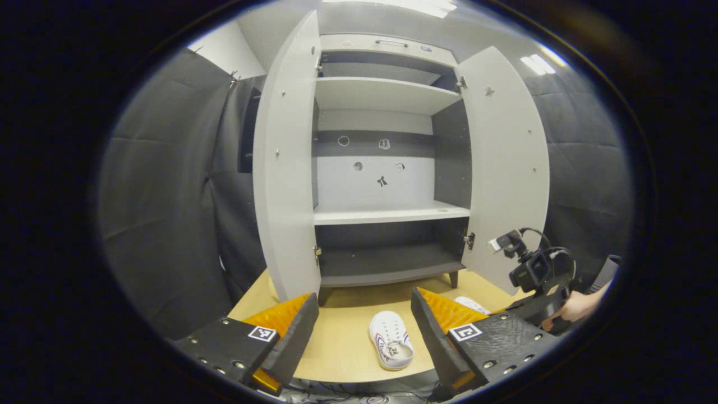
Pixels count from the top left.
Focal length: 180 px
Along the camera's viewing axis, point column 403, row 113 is 24 in out.
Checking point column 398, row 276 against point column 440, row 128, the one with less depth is point column 398, row 276.
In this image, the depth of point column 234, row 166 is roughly 27 in.
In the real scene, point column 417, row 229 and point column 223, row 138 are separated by 42 in, point to point.
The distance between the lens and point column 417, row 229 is 28 in.
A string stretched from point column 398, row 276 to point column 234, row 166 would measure 34 in.
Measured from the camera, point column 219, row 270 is 24 in away.
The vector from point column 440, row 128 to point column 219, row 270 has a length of 48 in.
